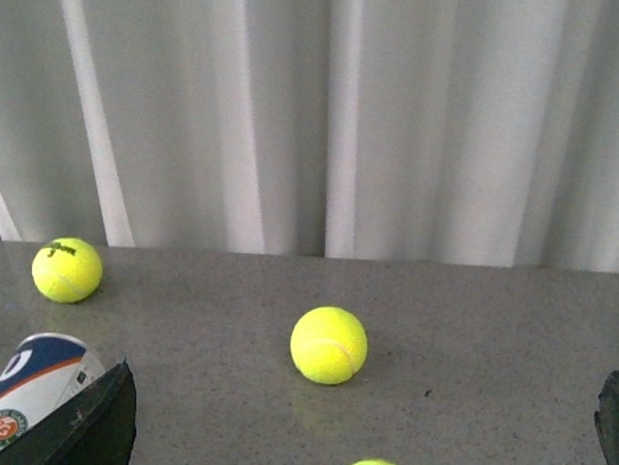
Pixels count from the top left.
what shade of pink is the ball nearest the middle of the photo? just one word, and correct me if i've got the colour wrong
yellow
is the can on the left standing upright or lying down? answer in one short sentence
it's lying on its side.
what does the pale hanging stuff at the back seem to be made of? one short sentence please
it seems to be made of fabric.
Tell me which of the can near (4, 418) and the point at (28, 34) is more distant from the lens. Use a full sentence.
Of the can near (4, 418) and the point at (28, 34), the one with the larger depth is the point at (28, 34).
